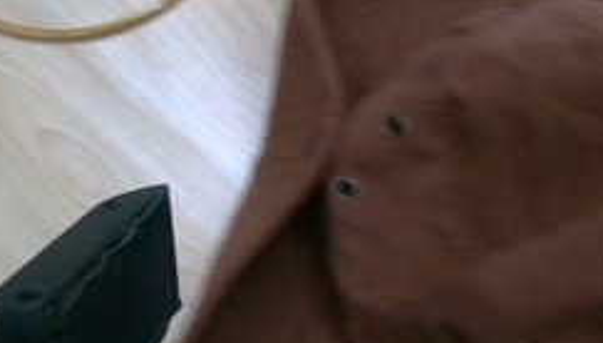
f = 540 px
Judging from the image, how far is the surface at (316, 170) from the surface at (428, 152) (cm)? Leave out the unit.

4.1

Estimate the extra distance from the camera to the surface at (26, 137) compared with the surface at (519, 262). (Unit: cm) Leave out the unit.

10.1

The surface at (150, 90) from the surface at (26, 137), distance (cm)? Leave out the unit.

6.1

